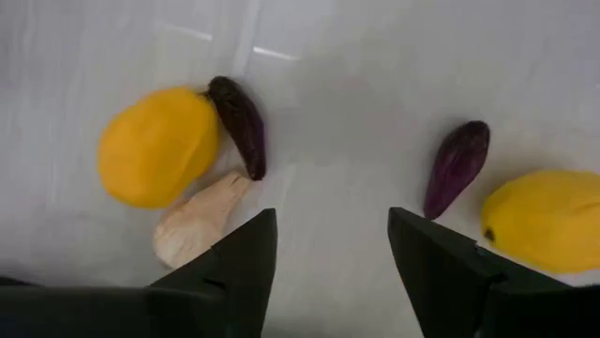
Which way should I jog the tool to line it up with the whitish mushroom at (198, 221), left or right?
left

Is the yellow fruit at (155, 145) positioned to the left or right of the gripper in this frame?
left

How far should the end effector advance along its axis to be level with the whitish mushroom at (198, 221)? Give it in inches.
1.7

How far does the yellow fruit at (155, 145) lie from the point of view of this shot? Give it in inches.
5.3

In the tool frame, where vertically is the yellow fruit at (155, 145) compared with the gripper's line of pointing? Give it in inches. Use signs: + is up.
0.8

